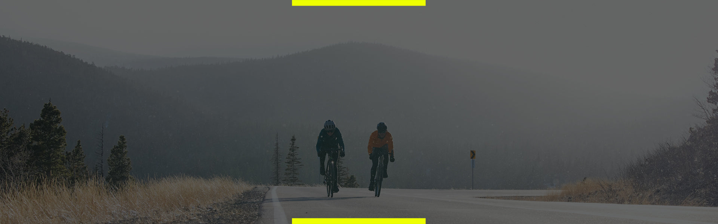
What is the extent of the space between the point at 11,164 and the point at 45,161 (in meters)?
9.93

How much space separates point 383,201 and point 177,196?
5.02 meters

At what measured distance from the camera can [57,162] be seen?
1852 inches

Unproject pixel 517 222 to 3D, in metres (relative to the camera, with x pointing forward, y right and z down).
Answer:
(6.13, 1.93, 1.35)

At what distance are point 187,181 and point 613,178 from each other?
18709mm

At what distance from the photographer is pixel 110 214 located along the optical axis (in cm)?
932

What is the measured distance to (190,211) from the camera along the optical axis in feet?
29.5

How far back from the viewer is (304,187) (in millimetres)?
29281

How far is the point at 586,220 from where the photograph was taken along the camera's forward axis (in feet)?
20.1

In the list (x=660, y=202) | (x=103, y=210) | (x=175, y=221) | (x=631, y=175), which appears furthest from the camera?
(x=631, y=175)

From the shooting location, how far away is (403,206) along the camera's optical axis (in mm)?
9180

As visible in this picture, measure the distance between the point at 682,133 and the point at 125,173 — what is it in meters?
57.9

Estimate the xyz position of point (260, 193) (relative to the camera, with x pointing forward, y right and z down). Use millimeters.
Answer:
(17203, -3374, 2787)

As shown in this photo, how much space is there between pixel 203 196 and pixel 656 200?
1451 cm

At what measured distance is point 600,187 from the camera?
2017 cm

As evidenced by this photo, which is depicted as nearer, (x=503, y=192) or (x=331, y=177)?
(x=331, y=177)

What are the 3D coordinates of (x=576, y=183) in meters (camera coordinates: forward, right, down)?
(22.50, 9.70, 3.21)

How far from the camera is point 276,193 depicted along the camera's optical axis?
56.6 feet

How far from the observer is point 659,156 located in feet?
65.3

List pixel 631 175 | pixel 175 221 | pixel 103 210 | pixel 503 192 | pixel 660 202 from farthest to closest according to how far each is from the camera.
pixel 503 192 → pixel 631 175 → pixel 660 202 → pixel 103 210 → pixel 175 221

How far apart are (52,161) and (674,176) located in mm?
48532

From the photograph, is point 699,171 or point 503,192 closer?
point 699,171

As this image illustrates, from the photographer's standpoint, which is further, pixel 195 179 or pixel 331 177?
pixel 195 179
